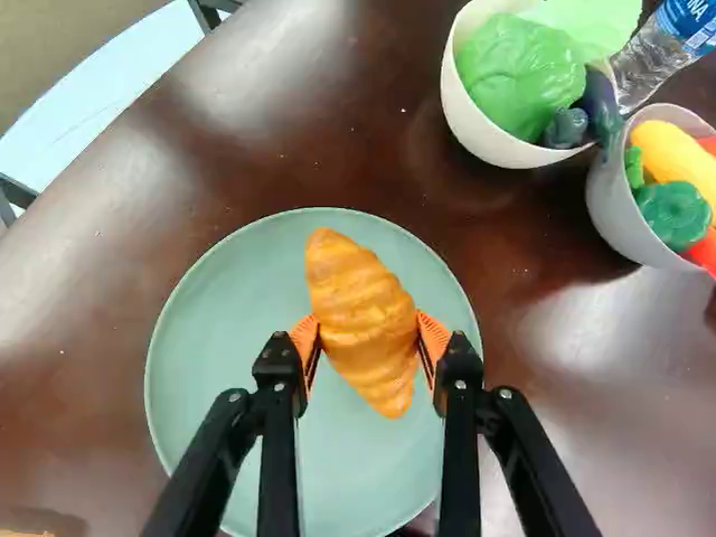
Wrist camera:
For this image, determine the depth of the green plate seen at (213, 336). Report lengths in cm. 20.7 cm
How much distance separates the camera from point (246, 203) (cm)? 23.9 cm
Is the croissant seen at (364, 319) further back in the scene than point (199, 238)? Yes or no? No
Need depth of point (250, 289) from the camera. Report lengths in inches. 8.6 in
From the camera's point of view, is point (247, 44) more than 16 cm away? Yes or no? Yes
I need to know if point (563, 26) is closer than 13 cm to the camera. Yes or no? No
